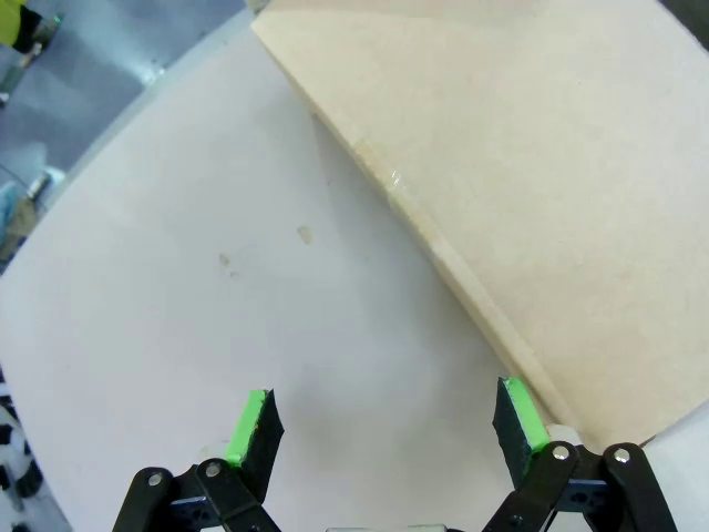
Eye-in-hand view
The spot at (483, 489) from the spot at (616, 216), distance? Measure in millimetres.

About 182 mm, straight-line.

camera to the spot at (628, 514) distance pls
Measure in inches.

The depth is 2.7 in.

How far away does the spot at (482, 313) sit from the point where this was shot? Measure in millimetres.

140 mm.

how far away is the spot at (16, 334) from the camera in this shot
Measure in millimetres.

Depth: 300 mm.

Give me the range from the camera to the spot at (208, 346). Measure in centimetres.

About 25.9 cm.

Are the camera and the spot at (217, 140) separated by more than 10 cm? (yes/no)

yes

